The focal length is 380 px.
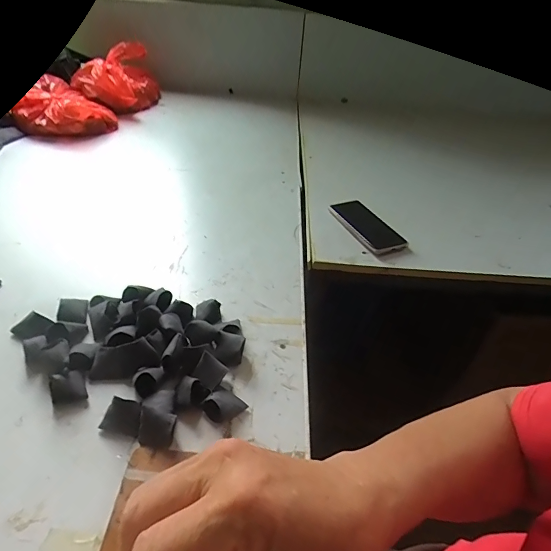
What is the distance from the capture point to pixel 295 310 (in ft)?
1.836

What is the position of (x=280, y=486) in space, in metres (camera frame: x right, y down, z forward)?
(0.002, 0.082, 0.150)

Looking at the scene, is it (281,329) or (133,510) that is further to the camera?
(281,329)

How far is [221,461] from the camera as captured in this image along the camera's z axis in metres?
0.155

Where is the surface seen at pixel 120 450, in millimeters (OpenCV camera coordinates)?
(-159, 179, 395)

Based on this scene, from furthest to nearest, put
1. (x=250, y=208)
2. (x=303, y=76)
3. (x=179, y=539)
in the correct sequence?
(x=303, y=76) → (x=250, y=208) → (x=179, y=539)

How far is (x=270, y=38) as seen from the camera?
113.6 cm

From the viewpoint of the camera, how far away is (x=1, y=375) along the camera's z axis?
0.449 meters

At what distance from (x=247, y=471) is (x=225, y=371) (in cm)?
31.6

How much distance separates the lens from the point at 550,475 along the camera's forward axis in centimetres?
25.2

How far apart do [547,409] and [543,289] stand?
512 millimetres

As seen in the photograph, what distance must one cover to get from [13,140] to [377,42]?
821 millimetres

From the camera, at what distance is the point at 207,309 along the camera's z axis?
0.521 meters

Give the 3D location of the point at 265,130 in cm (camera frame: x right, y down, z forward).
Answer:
(-2.4, -35.4, 93.7)

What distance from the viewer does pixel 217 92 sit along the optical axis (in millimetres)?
1472

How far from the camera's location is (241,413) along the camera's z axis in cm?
43.5

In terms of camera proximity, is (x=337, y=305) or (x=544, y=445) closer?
(x=544, y=445)

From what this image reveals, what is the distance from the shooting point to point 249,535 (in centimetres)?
13.3

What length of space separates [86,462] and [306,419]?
23.1 centimetres

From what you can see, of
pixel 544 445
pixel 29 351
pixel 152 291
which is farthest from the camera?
pixel 152 291

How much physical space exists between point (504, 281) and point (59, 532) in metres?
0.696

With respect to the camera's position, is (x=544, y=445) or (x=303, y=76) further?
(x=303, y=76)

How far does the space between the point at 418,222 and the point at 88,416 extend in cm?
96.4
